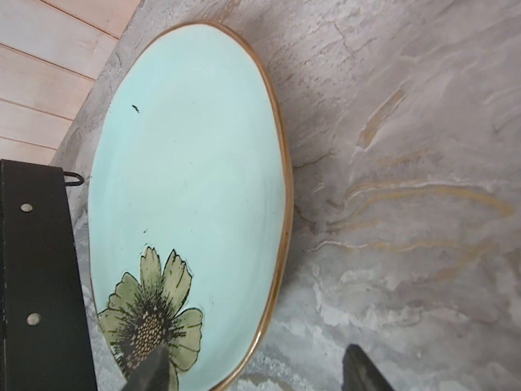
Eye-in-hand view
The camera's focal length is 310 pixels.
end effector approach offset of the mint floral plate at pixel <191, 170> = 11.0 centimetres
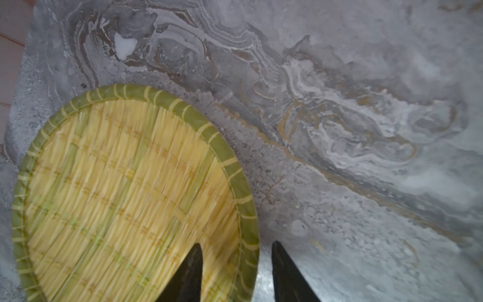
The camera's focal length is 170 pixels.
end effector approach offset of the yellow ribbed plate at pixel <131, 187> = 3.8 centimetres
